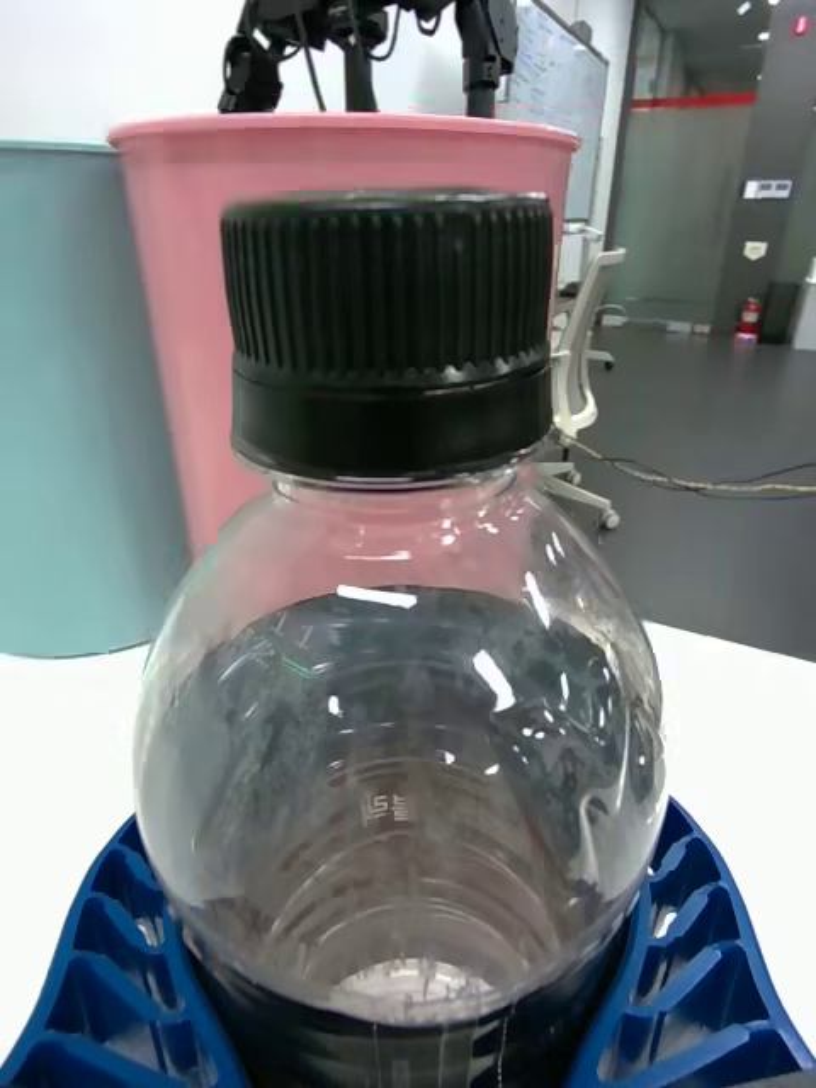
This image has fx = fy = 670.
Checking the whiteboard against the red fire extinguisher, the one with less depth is the whiteboard.
